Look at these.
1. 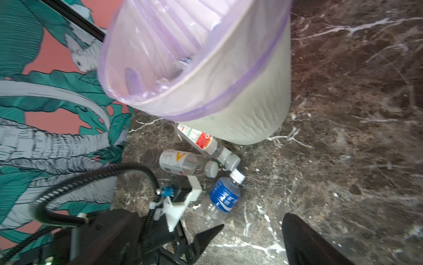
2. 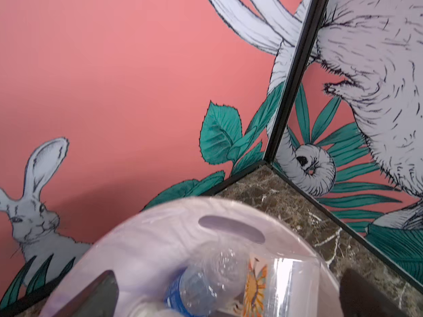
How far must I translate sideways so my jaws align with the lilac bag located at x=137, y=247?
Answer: 10.0 cm to the left
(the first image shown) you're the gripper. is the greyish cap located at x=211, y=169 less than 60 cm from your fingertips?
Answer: Yes
